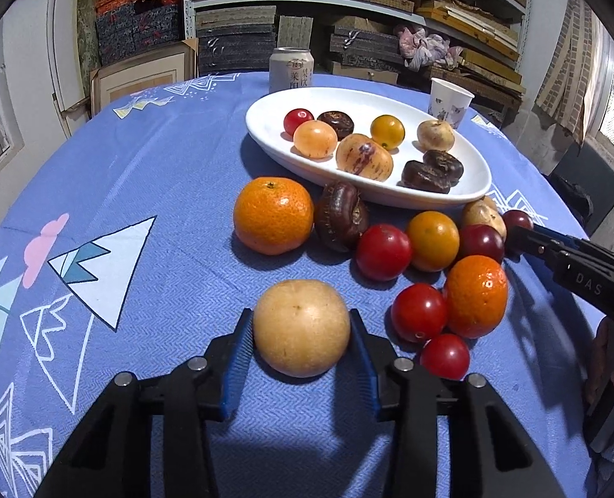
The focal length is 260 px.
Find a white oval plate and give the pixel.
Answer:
(469, 190)

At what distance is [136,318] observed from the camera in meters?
0.118

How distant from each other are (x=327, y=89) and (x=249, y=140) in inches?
5.80

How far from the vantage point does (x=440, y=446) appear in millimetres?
85

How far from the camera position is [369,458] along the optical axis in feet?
0.274

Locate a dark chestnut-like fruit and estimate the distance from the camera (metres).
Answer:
[341, 216], 0.137 metres

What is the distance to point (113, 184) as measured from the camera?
19.3 cm

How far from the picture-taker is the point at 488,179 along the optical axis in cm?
18.7

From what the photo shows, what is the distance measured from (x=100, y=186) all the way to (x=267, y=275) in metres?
0.210

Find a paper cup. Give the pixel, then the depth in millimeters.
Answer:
(449, 101), 286 millimeters

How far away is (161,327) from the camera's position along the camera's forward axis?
0.117 m

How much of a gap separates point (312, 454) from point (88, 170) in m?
0.347

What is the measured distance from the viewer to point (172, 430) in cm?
4.4

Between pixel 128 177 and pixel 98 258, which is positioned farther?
pixel 128 177

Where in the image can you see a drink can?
[291, 69]

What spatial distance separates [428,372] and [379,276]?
7.2 cm

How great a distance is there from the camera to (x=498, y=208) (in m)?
0.220

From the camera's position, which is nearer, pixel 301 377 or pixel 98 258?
pixel 301 377

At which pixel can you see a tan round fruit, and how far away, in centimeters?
(302, 327), 9.6 centimeters

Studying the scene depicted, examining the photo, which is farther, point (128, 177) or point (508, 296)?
point (128, 177)

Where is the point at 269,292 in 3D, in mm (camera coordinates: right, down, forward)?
(-16, 19, 111)

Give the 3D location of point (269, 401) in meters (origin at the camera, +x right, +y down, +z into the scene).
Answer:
(-0.017, 0.069, 0.100)
